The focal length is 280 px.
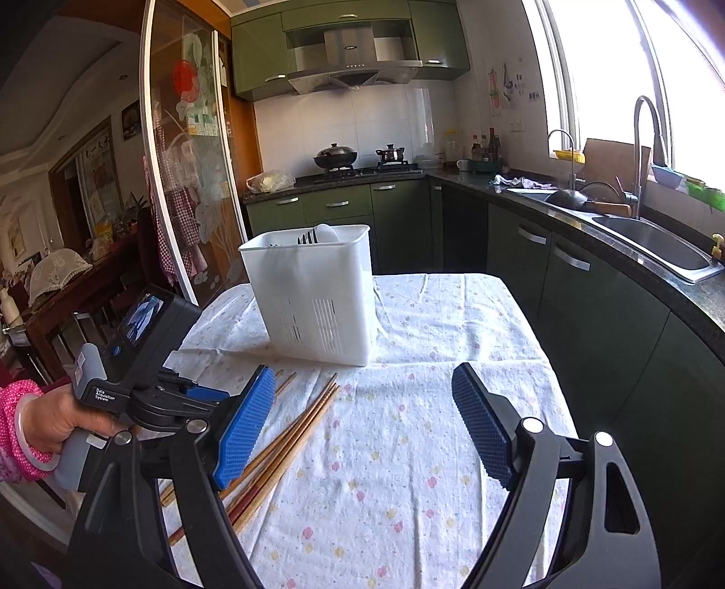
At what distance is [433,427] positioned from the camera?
9.58 inches

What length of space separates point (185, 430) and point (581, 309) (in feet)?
2.348

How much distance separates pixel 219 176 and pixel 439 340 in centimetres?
166.1

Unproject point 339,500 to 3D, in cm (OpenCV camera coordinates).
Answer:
(-1.7, 16.7, 18.8)

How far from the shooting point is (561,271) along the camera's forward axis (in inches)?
22.37

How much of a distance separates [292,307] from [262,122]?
2347mm

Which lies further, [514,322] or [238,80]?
[238,80]

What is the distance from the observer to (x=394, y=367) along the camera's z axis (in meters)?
0.325

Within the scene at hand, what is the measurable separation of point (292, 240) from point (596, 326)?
0.626 metres

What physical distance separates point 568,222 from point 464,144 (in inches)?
74.41

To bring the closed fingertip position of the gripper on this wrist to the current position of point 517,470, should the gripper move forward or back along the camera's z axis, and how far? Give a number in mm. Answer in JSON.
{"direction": "back", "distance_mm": 72}

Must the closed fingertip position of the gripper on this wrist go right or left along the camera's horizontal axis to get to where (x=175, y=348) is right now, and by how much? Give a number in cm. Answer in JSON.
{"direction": "left", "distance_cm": 13.8}

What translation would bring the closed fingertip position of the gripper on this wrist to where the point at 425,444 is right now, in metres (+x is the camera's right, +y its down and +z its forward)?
(0.059, 0.098, 0.099)

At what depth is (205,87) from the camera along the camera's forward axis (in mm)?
1134

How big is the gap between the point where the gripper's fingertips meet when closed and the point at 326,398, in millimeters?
180

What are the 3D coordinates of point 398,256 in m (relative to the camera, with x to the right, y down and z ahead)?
(0.280, -0.311, 2.013)

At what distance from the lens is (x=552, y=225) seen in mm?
571

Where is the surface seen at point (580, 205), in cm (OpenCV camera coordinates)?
(70.4, -30.2, 64.9)

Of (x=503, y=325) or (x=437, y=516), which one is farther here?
(x=503, y=325)

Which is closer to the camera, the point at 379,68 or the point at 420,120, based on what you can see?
the point at 379,68

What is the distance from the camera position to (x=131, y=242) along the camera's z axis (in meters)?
1.562

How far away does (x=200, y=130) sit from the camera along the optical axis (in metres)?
1.169

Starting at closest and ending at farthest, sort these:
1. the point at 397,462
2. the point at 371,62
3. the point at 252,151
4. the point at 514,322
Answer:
the point at 397,462 → the point at 514,322 → the point at 371,62 → the point at 252,151

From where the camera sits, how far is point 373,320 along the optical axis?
343 mm

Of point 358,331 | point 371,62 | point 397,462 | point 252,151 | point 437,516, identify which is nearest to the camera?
point 437,516

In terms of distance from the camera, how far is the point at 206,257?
4.299 feet

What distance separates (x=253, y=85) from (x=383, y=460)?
89.23 inches
